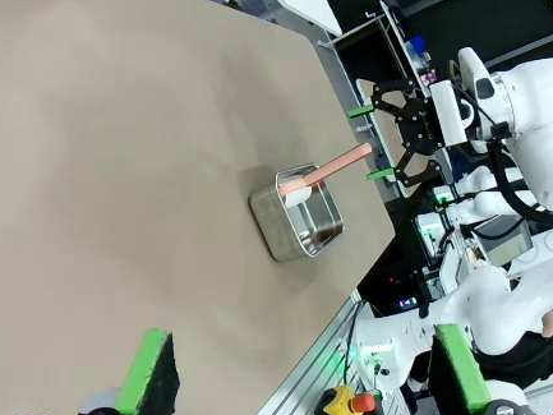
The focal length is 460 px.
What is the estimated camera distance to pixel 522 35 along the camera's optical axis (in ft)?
11.332

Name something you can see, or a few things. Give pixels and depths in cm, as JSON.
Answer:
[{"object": "beige worktop", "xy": [56, 139], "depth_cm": 39.6}]

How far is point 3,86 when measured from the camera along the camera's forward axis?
14.08 inches

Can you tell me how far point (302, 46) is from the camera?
1118mm

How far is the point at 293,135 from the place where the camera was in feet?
2.830

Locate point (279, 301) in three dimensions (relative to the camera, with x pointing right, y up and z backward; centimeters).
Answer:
(0.3, -12.7, -61.6)

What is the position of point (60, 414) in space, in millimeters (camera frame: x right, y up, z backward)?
(-165, -155, -301)

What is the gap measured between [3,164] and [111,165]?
0.126 meters

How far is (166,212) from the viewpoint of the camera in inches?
19.39

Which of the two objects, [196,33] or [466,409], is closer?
[466,409]

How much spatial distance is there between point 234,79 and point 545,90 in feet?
1.576

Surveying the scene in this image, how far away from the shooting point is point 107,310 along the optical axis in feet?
1.249

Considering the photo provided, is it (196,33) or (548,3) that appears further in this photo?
(548,3)

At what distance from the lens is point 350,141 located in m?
1.165

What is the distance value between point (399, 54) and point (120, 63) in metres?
3.803

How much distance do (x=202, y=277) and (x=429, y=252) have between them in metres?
1.777

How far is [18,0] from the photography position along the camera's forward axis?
1.301ft

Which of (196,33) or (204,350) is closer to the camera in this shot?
(204,350)
